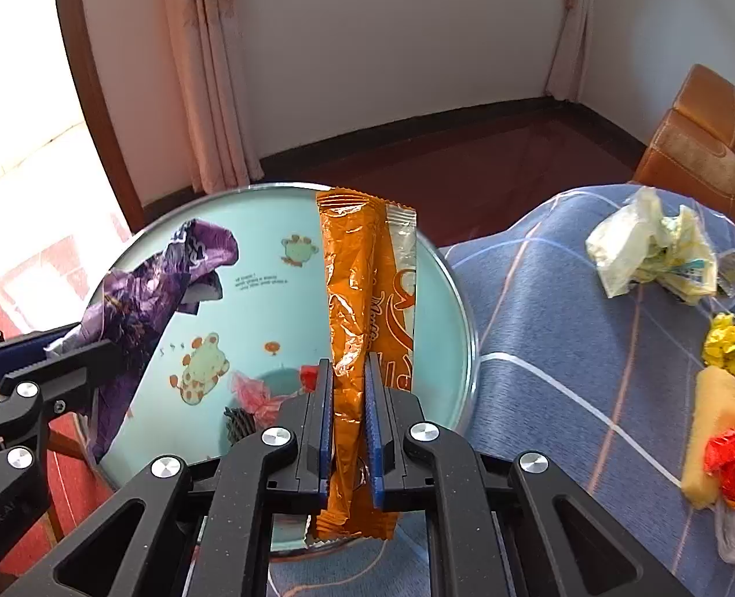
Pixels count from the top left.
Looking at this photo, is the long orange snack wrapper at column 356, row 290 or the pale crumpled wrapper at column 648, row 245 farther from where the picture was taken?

The pale crumpled wrapper.

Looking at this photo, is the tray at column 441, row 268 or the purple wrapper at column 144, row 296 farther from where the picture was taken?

The tray.

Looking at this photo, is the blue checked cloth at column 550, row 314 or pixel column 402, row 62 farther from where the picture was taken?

Pixel column 402, row 62.

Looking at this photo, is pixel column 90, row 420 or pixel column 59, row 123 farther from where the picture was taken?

Pixel column 59, row 123.

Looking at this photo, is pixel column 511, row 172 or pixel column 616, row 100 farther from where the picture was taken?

Pixel column 616, row 100.

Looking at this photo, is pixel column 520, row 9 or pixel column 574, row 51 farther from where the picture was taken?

Pixel column 574, row 51.

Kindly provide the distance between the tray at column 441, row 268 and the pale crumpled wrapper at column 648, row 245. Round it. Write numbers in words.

Five inches.

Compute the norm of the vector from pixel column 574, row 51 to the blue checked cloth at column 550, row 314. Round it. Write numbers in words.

Ninety-four inches.

